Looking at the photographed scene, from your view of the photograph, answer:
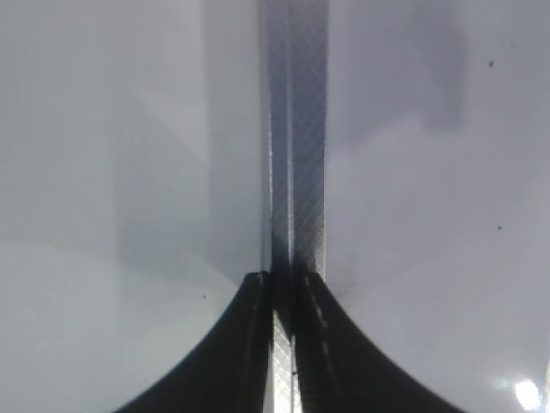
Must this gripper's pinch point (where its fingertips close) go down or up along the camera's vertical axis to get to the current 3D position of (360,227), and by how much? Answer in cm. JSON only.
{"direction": "up", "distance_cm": 2.6}

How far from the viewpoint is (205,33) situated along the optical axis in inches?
4.30

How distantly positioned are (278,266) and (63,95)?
7.1cm

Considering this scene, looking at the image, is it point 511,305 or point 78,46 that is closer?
point 78,46

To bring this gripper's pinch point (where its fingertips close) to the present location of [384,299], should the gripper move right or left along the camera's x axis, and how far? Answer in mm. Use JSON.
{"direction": "right", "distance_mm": 28}

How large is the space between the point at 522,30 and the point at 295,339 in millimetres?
105

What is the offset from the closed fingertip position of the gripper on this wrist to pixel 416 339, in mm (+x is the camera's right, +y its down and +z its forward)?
(39, 8, 5)

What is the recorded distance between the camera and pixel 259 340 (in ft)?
0.288

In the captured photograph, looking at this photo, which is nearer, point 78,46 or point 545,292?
point 78,46

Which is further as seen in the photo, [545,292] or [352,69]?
[545,292]

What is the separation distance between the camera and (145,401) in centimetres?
6.3

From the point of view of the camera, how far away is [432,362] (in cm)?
12.7

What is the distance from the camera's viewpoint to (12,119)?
0.107m

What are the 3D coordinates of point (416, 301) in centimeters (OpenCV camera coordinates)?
(4.0, 3.1, 12.2)

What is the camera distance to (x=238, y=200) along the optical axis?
11.7cm

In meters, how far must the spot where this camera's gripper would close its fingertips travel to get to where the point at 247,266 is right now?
0.018

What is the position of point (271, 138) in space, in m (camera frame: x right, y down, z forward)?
(-0.001, -0.014, 0.110)

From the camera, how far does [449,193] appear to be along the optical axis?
12.0cm

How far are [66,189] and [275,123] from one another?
5.8 centimetres

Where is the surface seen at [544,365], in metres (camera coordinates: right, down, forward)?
(0.084, 0.054, 0.132)

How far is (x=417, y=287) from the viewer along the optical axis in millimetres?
121

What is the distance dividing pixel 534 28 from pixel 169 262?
4.73 inches

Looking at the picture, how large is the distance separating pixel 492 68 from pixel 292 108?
0.190ft

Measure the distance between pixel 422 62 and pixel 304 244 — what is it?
0.187 ft

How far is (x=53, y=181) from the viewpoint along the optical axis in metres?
0.111
